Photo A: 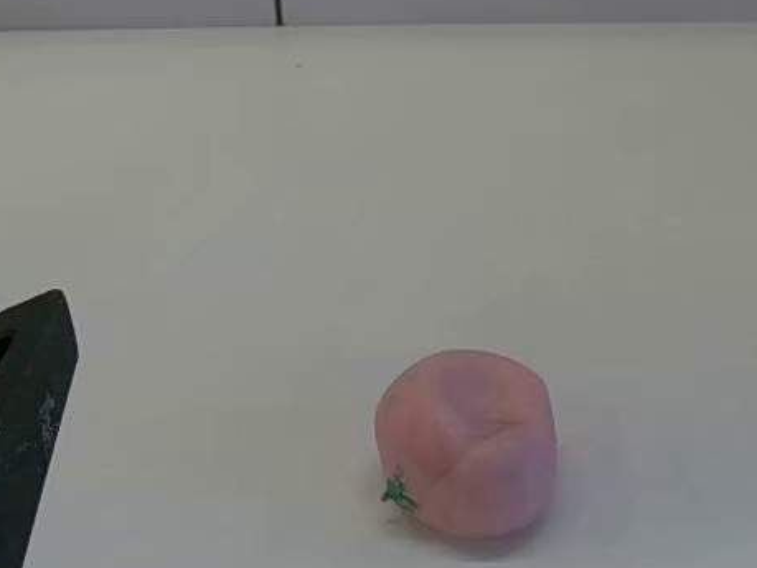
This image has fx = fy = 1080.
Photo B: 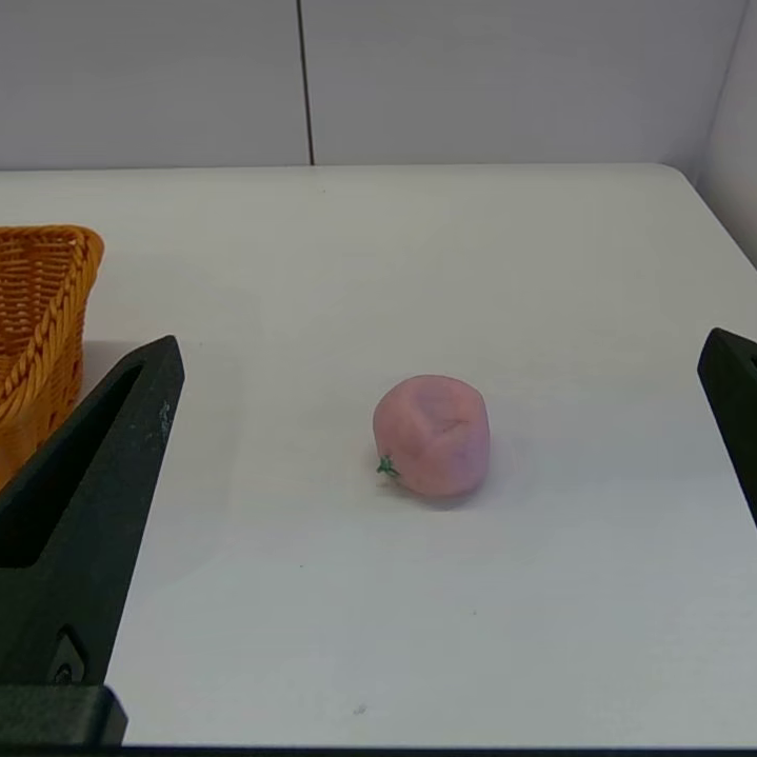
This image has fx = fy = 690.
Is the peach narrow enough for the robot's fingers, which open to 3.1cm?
No
